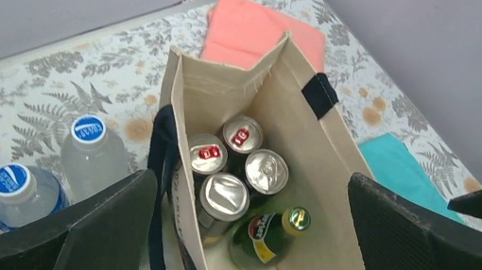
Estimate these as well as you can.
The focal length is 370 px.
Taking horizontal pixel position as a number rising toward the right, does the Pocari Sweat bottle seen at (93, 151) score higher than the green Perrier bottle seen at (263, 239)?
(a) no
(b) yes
a
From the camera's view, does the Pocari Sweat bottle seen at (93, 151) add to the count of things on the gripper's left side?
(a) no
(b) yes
b
